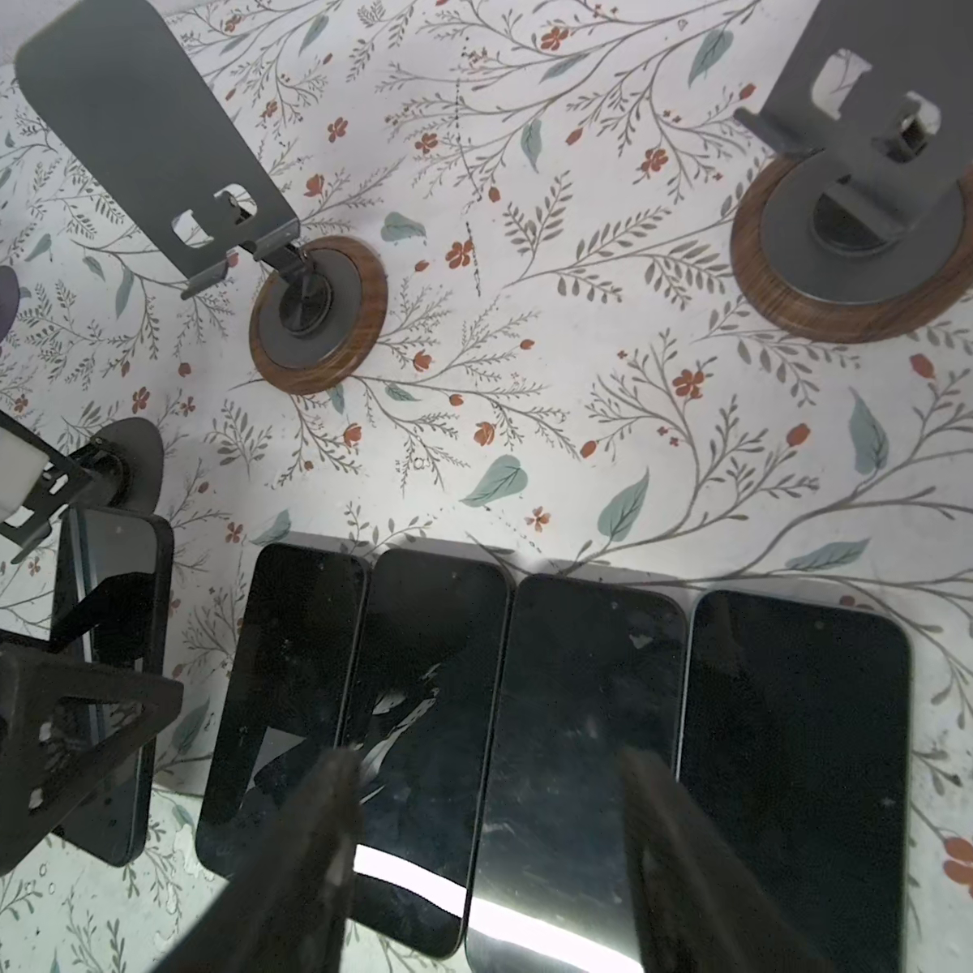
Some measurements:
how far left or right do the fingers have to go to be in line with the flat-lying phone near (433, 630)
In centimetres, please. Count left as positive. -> 2.3
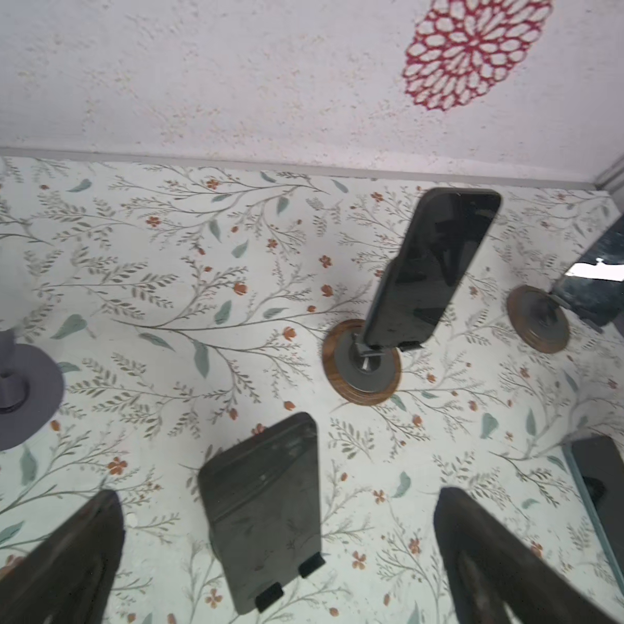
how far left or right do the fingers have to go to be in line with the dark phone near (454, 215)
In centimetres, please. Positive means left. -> -12.9
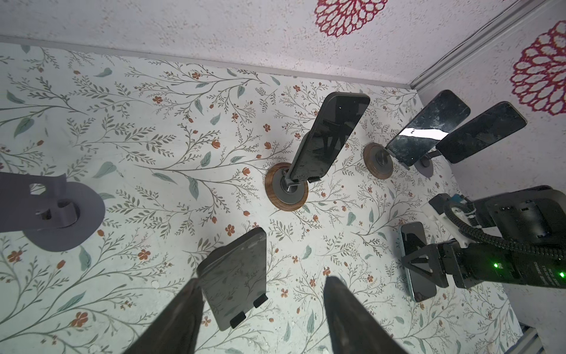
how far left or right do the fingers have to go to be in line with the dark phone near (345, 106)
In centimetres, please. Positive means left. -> -10.2
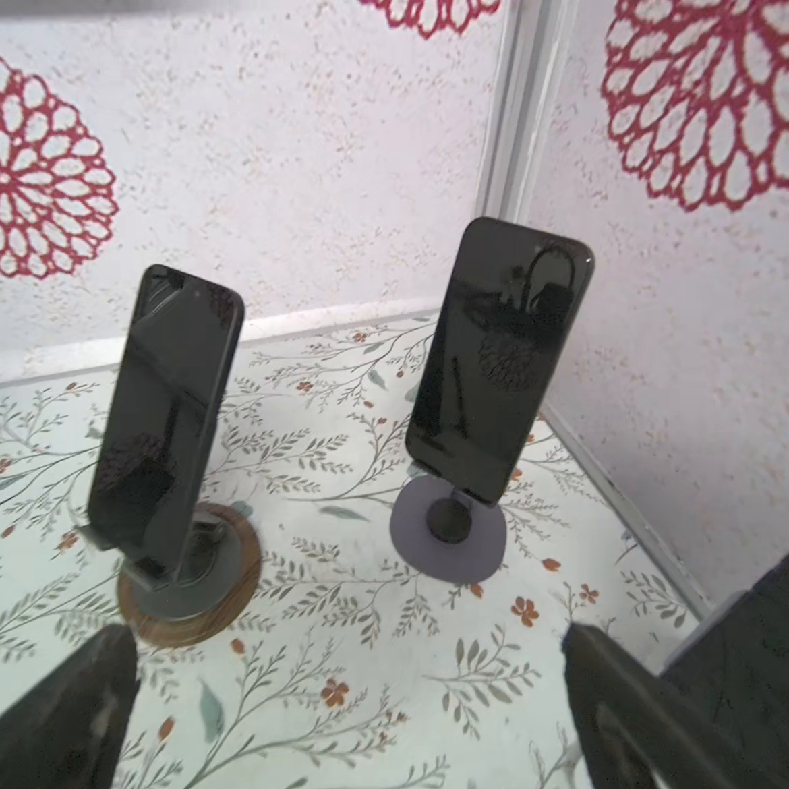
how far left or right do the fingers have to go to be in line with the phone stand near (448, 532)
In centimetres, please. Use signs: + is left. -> -7.1
